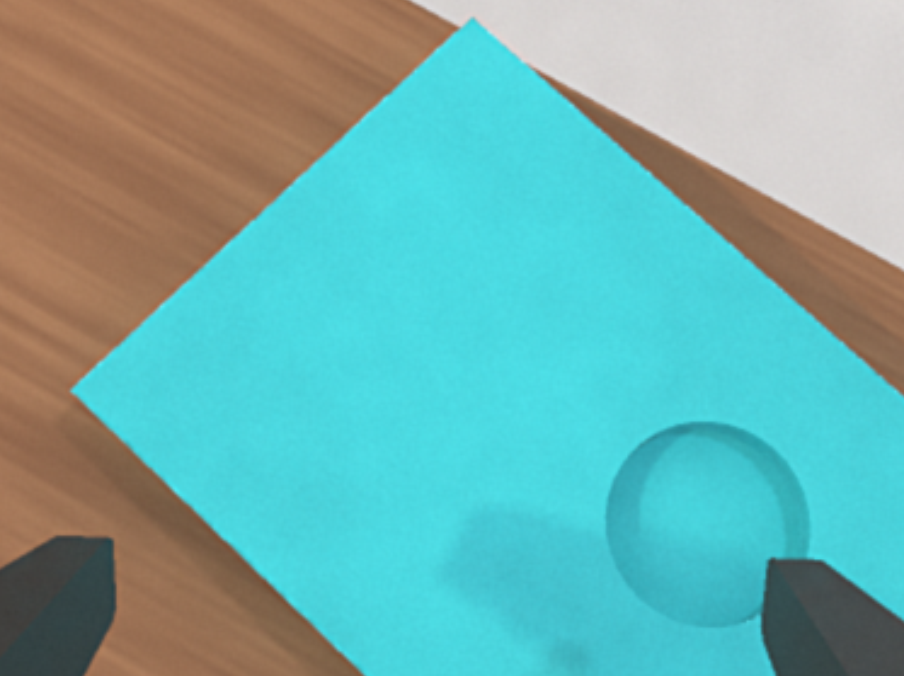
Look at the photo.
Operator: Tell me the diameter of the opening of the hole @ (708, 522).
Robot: 3 cm
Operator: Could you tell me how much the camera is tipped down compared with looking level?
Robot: 73°
